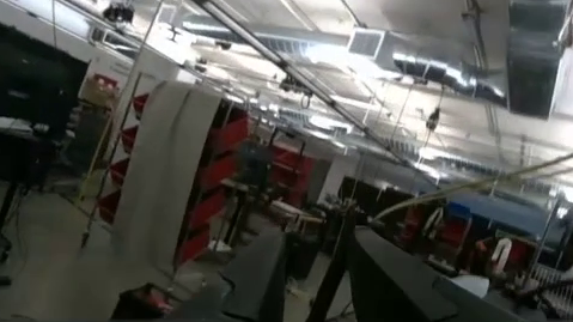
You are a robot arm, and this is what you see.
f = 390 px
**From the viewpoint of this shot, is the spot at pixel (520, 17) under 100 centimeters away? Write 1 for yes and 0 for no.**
0

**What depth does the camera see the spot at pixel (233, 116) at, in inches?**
125.1

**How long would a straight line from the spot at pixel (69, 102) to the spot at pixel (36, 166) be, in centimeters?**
60.6

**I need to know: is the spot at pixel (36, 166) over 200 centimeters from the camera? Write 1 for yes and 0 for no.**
1

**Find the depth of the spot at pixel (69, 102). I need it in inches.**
117.0

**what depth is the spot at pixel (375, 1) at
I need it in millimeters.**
3696

